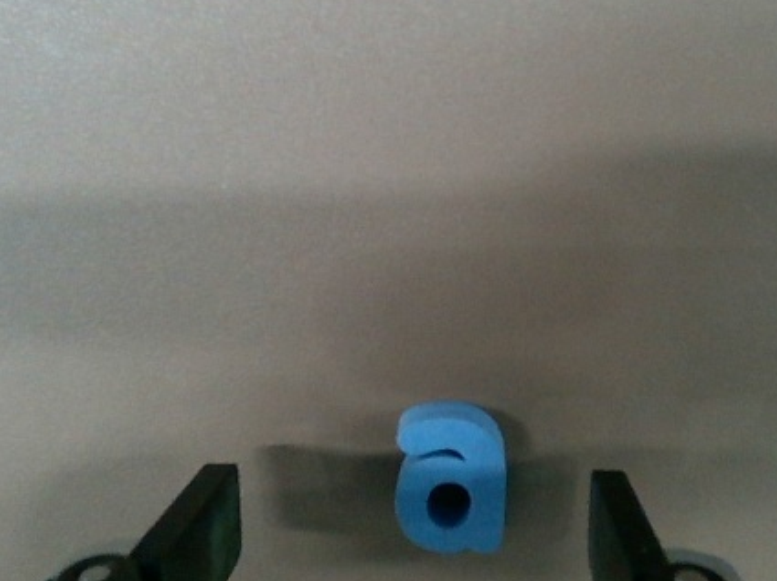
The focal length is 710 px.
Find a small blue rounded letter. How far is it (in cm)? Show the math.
Pixel: (452, 479)
Edge pixels: (451, 402), (451, 554)
Apparent span = 554 - 402 = 152 px
Real span ≈ 3.3 cm
Distance from the camera = focal length × real span / apparent span = 710 × 3.3 / 152 = 15.4 cm
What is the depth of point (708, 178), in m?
0.141
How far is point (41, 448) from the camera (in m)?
0.156
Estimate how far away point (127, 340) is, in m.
0.150
